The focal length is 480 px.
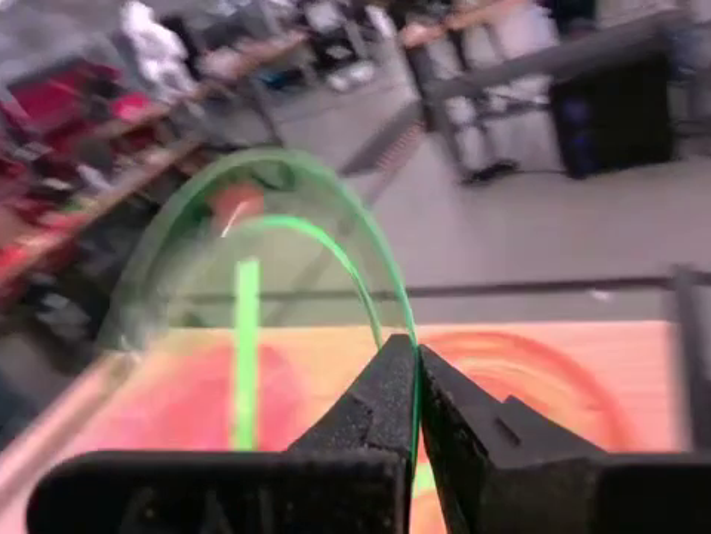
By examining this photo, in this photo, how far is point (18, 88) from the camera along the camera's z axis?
3574 mm

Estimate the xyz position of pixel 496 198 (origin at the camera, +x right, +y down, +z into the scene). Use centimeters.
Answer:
(67.6, -32.8, 228.2)

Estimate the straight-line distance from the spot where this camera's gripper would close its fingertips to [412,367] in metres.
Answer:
0.021

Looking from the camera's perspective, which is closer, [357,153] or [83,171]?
[83,171]

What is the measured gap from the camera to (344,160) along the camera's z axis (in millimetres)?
3481

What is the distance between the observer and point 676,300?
19.5cm

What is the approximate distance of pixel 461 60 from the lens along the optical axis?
2578mm

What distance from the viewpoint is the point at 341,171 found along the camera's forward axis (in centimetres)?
336.7

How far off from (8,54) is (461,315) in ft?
14.624

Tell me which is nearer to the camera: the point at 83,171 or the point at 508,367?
the point at 508,367

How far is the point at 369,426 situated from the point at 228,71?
12.064 ft

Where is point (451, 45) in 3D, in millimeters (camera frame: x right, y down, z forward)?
(504, -1166, 2515)

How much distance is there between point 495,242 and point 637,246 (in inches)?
20.78

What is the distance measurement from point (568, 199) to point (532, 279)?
1.751ft

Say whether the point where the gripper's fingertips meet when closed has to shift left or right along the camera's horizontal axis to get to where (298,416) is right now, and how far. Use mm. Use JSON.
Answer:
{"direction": "left", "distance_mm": 42}

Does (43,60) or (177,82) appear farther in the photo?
(43,60)

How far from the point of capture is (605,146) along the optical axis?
2.043 metres

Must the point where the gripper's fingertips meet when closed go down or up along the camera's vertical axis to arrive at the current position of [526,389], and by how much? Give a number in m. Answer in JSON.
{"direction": "down", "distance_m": 0.032}

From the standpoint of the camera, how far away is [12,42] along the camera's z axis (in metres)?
4.052

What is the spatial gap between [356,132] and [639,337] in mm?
3866

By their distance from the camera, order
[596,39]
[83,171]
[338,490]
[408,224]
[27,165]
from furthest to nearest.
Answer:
[27,165] > [83,171] > [408,224] > [596,39] > [338,490]

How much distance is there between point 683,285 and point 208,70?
11.833 ft

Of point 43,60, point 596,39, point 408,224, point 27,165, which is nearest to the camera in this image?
point 596,39

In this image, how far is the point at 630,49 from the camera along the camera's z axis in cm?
184.3

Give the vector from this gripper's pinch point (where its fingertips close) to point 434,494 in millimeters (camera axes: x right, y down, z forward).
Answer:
(19, 71, 78)

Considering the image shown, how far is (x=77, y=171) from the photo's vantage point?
306.2cm

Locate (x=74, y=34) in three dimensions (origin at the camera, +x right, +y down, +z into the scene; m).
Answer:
(-2.562, -2.117, 4.373)
